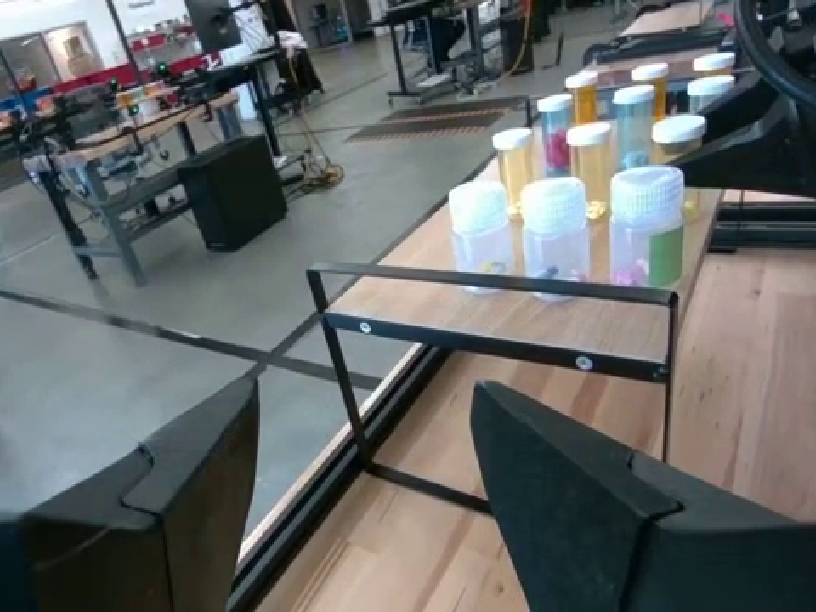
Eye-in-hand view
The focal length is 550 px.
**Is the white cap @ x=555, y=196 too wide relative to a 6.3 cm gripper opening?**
No.

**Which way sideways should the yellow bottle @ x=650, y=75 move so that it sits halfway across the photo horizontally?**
left

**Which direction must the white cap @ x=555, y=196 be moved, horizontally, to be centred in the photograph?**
left

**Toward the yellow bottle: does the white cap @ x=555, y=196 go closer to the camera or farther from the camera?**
farther

